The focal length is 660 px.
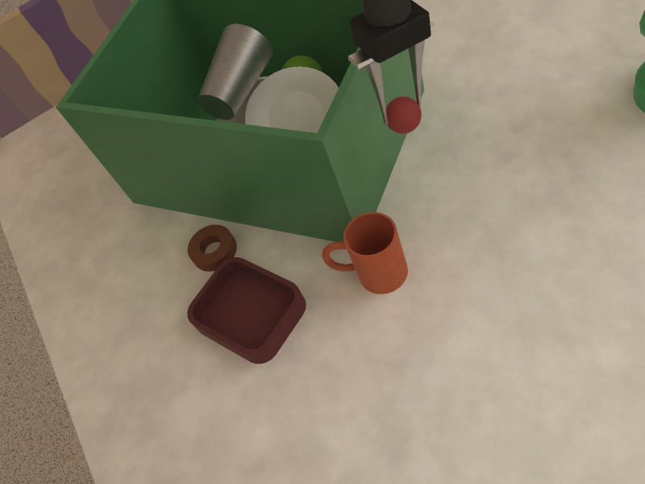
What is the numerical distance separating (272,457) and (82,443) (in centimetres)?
26.2

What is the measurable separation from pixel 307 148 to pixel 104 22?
661 mm

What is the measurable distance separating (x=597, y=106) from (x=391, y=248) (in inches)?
15.62

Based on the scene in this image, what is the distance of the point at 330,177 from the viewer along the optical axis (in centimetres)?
79.6

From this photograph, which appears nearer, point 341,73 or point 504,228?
point 504,228

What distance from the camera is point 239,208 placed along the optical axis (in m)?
0.95

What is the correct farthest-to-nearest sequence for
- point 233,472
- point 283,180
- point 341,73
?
point 341,73, point 283,180, point 233,472

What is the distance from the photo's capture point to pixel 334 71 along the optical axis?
107.3 cm

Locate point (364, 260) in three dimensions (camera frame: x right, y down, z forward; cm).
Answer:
(5.0, 2.3, 80.3)

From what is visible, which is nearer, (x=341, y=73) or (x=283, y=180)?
(x=283, y=180)

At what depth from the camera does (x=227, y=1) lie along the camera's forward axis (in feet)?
3.37

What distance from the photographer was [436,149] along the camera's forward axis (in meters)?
0.98

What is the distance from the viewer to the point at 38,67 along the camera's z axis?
1.21 m

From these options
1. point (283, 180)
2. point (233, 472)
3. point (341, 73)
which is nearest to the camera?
point (233, 472)

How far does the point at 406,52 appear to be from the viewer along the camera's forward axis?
3.092ft

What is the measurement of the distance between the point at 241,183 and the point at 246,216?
8.9cm

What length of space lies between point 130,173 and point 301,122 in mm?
269

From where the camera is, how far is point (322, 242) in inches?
36.90

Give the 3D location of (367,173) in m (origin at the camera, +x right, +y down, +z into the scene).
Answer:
(0.060, -0.092, 0.884)

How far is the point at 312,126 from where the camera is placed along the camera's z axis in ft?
3.07

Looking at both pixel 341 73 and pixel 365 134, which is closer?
pixel 365 134

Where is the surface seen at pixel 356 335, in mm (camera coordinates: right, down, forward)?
(44, 118, 845)

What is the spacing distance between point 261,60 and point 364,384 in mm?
452
